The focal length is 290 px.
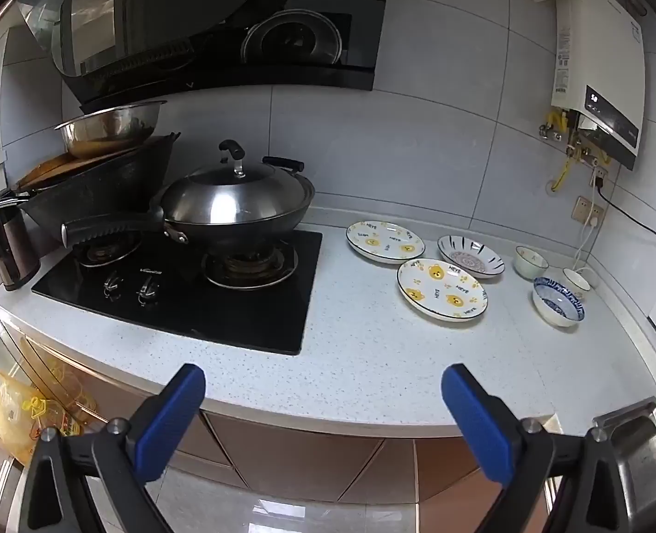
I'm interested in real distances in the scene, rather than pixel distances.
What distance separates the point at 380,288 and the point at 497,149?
0.518m

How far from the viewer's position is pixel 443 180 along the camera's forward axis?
724 millimetres

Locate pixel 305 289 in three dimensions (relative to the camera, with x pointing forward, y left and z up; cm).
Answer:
(56.9, 4.4, -4.6)

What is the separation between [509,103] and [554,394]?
0.709 metres

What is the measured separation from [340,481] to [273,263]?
0.527 metres

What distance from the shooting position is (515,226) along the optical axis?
0.759 m

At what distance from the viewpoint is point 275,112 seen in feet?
2.182

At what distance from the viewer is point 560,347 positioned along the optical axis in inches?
18.95

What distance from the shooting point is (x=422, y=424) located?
344 millimetres

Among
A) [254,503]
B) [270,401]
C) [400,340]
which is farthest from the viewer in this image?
[254,503]

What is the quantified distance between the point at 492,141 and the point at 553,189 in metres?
0.272

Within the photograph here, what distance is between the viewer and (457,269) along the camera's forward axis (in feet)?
2.162

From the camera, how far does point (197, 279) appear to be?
56.2cm

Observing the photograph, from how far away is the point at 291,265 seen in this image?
0.614 m

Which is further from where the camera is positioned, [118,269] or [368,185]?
[368,185]

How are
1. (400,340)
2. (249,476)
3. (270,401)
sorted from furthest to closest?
1. (249,476)
2. (400,340)
3. (270,401)

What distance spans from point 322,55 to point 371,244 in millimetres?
509

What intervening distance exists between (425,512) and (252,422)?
795 mm

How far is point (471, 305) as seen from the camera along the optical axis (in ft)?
1.870

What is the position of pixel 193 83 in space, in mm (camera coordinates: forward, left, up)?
(592, 358, 500)

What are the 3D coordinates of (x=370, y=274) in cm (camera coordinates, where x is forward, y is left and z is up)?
(64.4, -9.5, -1.9)

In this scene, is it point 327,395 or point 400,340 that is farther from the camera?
point 400,340

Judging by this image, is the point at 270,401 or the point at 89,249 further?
the point at 89,249
